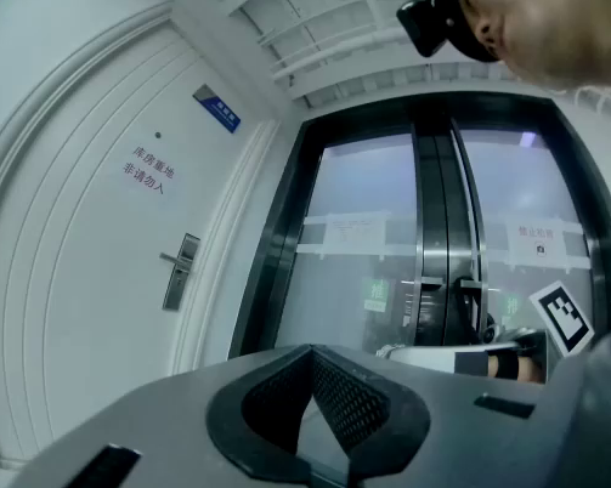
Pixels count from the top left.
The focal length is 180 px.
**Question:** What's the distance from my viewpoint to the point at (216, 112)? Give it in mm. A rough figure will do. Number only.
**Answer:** 797

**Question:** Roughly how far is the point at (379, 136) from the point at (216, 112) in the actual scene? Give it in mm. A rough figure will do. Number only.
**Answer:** 1081

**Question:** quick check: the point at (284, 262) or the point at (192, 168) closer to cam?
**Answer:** point at (192, 168)

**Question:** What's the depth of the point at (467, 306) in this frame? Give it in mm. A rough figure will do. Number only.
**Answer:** 568

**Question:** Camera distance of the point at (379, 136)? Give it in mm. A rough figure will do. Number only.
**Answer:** 1204

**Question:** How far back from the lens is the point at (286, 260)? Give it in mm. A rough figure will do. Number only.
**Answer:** 1071

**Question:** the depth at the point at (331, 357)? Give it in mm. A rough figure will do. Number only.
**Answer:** 87

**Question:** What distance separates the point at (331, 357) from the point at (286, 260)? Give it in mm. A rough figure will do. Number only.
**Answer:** 994

